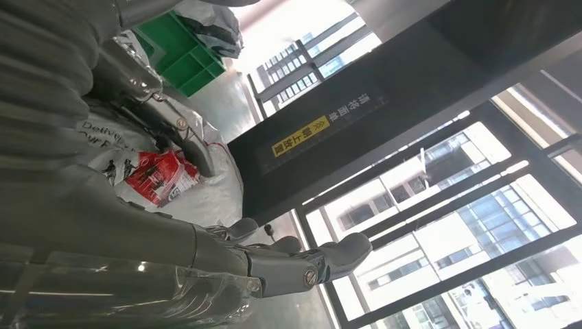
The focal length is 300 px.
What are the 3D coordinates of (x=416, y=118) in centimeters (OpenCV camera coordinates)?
(15.4, -6.1, 35.7)

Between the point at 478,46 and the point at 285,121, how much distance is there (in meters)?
0.263

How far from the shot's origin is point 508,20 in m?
0.349

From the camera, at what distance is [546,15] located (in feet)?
1.084

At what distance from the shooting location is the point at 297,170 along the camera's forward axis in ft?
1.331

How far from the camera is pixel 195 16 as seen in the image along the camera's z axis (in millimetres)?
509

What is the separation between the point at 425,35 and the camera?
1.305ft

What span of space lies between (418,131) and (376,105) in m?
0.065

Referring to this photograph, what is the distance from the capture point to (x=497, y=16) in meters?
0.357

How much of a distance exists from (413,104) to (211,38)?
36.8cm

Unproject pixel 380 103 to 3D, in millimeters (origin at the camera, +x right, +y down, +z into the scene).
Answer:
(119, -85, 386)

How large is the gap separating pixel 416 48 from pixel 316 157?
0.653ft

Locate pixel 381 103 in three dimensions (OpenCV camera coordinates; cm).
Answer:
(12.0, -8.4, 38.6)

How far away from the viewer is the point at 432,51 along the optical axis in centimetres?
38.2

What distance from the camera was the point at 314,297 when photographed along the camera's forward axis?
0.663 meters

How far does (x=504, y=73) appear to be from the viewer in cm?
33.3

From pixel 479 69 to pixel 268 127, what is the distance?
0.928 feet

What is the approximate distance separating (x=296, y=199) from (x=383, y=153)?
0.420ft
